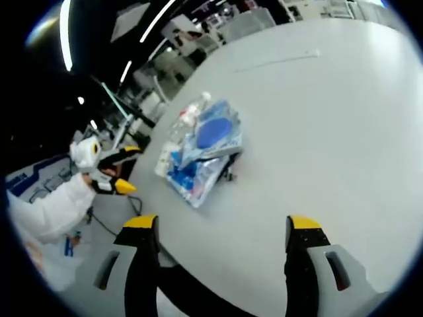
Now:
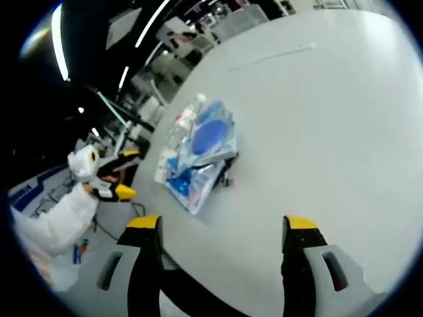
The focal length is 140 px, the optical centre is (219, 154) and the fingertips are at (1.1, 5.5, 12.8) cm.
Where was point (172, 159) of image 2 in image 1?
[176, 153]
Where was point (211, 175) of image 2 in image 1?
[216, 168]
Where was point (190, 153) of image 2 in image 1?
[195, 147]
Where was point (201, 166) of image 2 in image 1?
[207, 159]
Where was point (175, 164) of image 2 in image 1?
[179, 157]
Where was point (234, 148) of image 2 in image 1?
[240, 144]
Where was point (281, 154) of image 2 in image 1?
[284, 153]
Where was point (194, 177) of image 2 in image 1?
[199, 169]
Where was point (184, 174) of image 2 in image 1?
[189, 166]
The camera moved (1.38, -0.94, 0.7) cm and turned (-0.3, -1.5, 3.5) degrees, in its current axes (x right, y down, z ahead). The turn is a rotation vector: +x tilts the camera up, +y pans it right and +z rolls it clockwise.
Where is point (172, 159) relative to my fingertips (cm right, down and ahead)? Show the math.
Same point in image 1: (176, 153)
Lens distortion: small
With the camera's turn undone = (176, 153) rotated by (0.3, 1.5, -3.5) degrees = (180, 155)
Parallax in x = 180 - 172 = 8 px, too small to triangulate
Estimated depth ≈ 29.2 cm
Right of the camera ≈ -10.0 cm
Down from the camera ≈ 1.0 cm
Offset = (right, down, depth) - fingertips = (-10.0, 1.0, 29.2) - (1.1, 5.5, 12.8) = (-11.1, -4.5, 16.4) cm
Is that point where the fingertips would close? no
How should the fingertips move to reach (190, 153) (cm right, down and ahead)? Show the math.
Same point in image 1: (195, 147)
Lens distortion: small
With the camera's turn undone = (195, 147) rotated by (0.3, 1.5, -3.5) degrees = (198, 148)
Parallax in x = 198 - 190 = 8 px, too small to triangulate
Estimated depth ≈ 25.6 cm
Right of the camera = (x - centre x) · depth / focal length = (190 - 219) · 25.6 / 140 = -5.3 cm
Down from the camera = (y - centre y) · depth / focal length = (153 - 154) · 25.6 / 140 = -0.2 cm
Offset = (right, down, depth) - fingertips = (-5.3, -0.2, 25.6) - (1.1, 5.5, 12.8) = (-6.4, -5.7, 12.8) cm
Is that point where the fingertips would close? no
